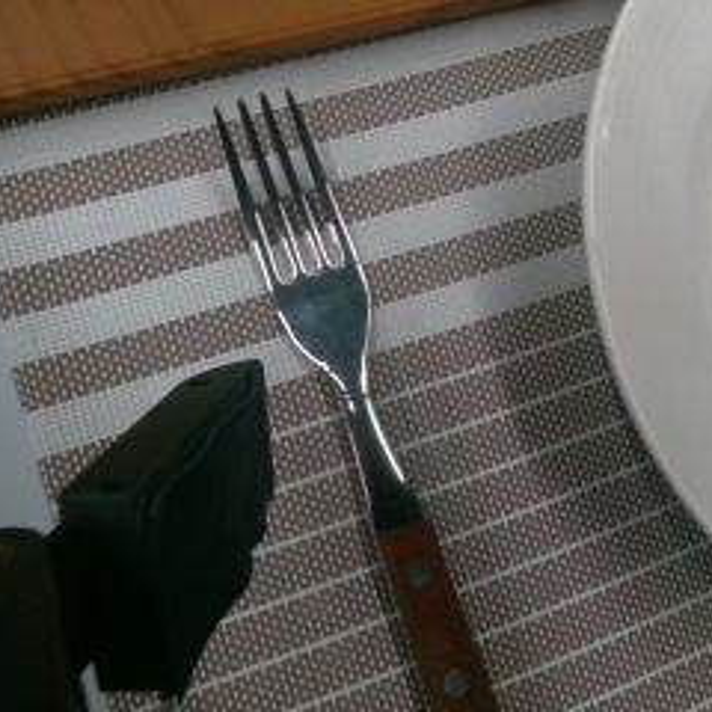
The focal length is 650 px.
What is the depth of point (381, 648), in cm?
15.9
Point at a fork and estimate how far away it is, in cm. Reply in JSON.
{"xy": [310, 262], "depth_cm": 16.2}
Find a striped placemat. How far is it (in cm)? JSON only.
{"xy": [624, 624], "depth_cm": 16.8}
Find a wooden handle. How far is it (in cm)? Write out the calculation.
Pixel: (449, 660)
Opposite edges: (409, 630), (462, 612)
Size in the image = sqrt((462 - 409)**2 + (630 - 612)**2) = 56 px
Actual size ~ 1.3 cm
Distance = focal length * actual size / size in the image = 650 * 1.3 / 56 = 15.1 cm
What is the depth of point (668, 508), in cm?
17.2
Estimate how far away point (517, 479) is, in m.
0.17
